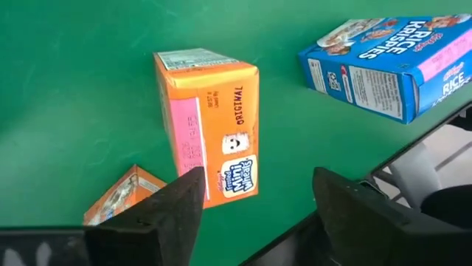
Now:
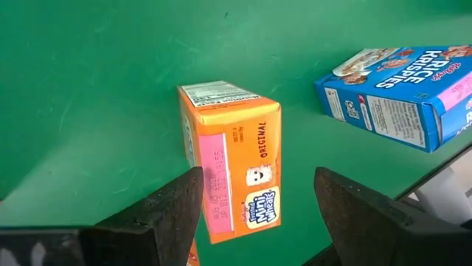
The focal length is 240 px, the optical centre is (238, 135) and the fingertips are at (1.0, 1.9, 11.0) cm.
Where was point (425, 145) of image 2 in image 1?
[402, 117]
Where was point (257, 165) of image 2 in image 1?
[233, 132]
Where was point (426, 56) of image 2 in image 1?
[410, 27]
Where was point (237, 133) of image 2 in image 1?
[211, 98]
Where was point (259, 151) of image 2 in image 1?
[236, 117]
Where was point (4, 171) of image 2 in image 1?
out of view
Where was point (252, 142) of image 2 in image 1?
[228, 108]
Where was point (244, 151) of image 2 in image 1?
[219, 117]
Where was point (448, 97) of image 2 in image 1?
[427, 68]
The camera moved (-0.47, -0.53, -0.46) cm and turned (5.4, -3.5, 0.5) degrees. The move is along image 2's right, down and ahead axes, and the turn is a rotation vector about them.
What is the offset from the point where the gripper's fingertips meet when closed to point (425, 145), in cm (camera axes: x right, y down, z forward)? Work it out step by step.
Match in image 1: (402, 117)
Lens distortion: small
Without the rotation = (402, 117) rotated by (-5.4, 3.5, -0.5) degrees = (424, 138)
Parallax in y = 138 - 145 = -7 px, too small to triangulate
Depth: about 16.3 cm
Right of the camera: about 13.0 cm
Down from the camera: about 0.7 cm
From the fingertips = (right, down, depth) - fingertips = (13.0, 0.7, 16.3) - (1.0, 1.9, 11.0) = (12.0, -1.2, 5.3) cm
Would the fingertips close on that exact spot? no
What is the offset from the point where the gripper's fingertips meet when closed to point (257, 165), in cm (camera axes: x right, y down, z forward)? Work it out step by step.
Match in image 1: (233, 132)
Lens distortion: small
Without the rotation = (233, 132) rotated by (-5.4, 3.5, -0.5) degrees = (248, 155)
Parallax in y = 155 - 165 = -10 px
Pixels from centre = 155 - 135 = 20 px
Depth = (focal length * move down - pixels from centre * move ahead) / parallax = (240 * (-0.53) - 20 * (-0.46)) / (-10) = (-127.2 - (-9.2)) / (-10) = -118 / (-10) = 11.8 cm
Right of the camera = (x - centre x) * depth / focal length = (257 - 238) * 11.8 / 240 = 0.9 cm
Down from the camera = (y - centre y) * depth / focal length = (165 - 135) * 11.8 / 240 = 1.5 cm
From the fingertips = (right, down, depth) - fingertips = (0.9, 1.5, 11.8) - (1.0, 1.9, 11.0) = (-0.1, -0.4, 0.8) cm
Would the fingertips close on that exact spot? maybe
